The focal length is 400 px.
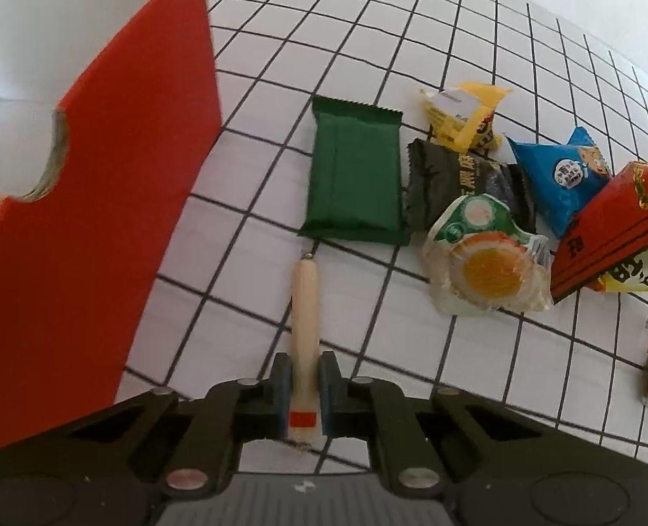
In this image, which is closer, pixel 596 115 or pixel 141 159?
pixel 141 159

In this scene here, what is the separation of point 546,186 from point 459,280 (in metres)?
0.08

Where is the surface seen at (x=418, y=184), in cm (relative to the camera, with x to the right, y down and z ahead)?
(4.8, -3.9, 19.2)

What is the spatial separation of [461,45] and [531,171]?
14.4cm

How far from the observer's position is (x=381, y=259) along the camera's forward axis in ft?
0.63

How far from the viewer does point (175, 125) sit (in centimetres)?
15.5

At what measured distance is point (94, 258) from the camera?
0.12 m

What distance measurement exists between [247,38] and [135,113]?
0.552 feet

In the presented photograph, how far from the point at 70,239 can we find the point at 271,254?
99 mm

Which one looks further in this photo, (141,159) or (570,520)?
(141,159)

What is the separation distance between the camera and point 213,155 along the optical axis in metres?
0.20

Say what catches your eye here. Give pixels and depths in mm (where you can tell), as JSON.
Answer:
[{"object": "red chips bag", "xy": [636, 238], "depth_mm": 133}, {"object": "green bar", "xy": [355, 180], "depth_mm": 195}, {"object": "egg-print packet", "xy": [488, 265], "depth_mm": 162}, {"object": "beige sausage stick", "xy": [304, 318]}, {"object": "yellow packet", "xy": [464, 114], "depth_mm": 196}, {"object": "blue packet", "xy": [559, 178], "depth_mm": 185}]

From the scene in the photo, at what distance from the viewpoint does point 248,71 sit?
23.3 cm

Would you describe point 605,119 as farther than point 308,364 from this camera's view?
Yes

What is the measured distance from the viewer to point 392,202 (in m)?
0.19

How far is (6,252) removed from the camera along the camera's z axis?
0.243 feet

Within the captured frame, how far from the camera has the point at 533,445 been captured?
0.207 feet

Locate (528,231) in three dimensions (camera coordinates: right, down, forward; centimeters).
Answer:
(10.6, -1.6, 18.5)
